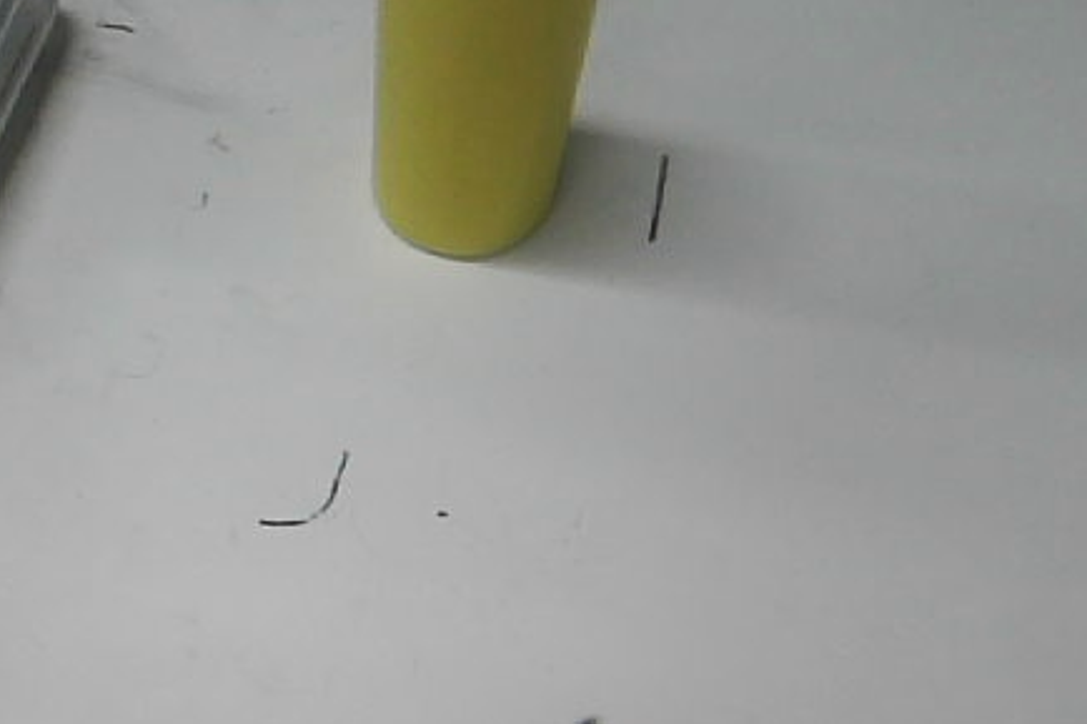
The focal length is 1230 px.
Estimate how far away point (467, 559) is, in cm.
37.4
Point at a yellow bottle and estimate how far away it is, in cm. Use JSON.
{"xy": [482, 33], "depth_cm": 32.0}
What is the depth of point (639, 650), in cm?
36.2
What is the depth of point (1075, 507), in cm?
38.2
